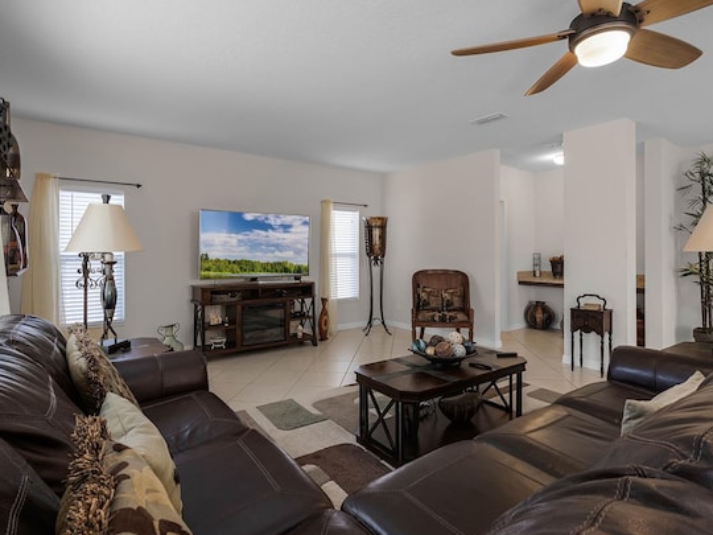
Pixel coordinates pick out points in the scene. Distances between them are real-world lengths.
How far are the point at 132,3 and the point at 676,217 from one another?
5742 millimetres

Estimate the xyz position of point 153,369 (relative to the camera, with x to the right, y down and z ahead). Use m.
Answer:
(-1.07, 0.54, 2.12)

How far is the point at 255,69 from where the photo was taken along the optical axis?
2813 millimetres

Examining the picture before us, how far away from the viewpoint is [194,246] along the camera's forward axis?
4.91 meters

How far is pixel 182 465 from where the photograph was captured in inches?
55.4

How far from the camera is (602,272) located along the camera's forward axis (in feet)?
13.2

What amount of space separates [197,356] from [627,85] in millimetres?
3657

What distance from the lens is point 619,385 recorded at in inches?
86.2

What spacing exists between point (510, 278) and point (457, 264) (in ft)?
4.21

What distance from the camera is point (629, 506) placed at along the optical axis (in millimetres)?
471

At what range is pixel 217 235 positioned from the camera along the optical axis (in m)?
4.89

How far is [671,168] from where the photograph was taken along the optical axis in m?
4.63

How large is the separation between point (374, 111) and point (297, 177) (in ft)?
7.58

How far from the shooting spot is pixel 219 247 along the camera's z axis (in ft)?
16.1

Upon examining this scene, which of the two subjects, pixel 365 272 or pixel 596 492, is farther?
pixel 365 272

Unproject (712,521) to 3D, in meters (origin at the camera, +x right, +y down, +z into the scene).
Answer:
(0.40, 0.28, 0.44)

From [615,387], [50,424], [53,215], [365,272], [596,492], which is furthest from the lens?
[365,272]

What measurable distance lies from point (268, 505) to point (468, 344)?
194cm

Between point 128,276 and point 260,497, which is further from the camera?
point 128,276

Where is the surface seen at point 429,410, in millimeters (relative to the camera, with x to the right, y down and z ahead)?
(529, 1025, 2861)

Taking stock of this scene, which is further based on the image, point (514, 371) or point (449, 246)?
point (449, 246)

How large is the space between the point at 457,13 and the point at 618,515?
7.90 ft

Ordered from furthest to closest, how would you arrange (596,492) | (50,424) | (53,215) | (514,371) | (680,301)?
(680,301), (53,215), (514,371), (50,424), (596,492)
